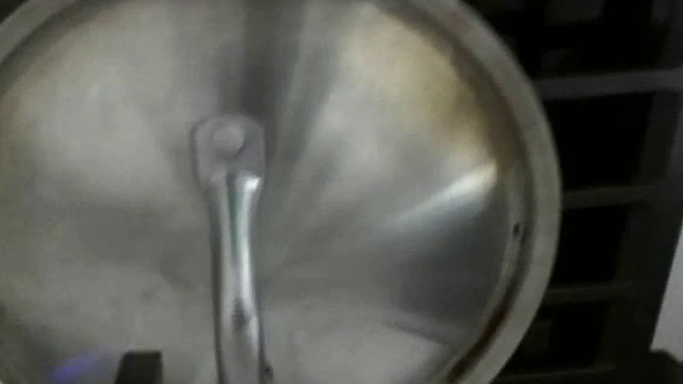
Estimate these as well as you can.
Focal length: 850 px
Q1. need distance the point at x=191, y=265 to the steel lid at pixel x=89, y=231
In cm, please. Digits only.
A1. 3.1

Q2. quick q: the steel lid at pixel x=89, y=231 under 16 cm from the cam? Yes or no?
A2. No

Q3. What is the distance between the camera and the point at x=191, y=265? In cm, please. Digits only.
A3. 24.7

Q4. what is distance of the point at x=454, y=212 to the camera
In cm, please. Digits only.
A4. 26.0

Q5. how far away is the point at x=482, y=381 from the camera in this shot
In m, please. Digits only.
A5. 0.282

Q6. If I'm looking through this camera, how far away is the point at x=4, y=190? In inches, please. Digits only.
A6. 9.3

